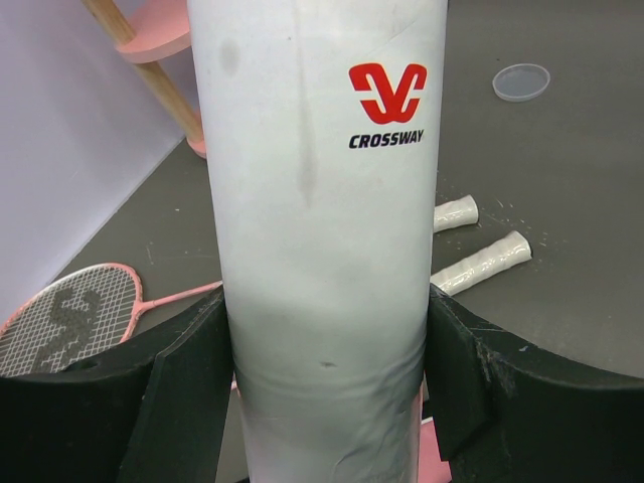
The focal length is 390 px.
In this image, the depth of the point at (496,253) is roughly 36.8 cm.
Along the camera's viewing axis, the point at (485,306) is 36.7 cm out.
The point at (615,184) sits 39.2 cm from the camera.
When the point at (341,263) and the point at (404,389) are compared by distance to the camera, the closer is the point at (341,263).
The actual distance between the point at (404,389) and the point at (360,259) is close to 4.7 cm.
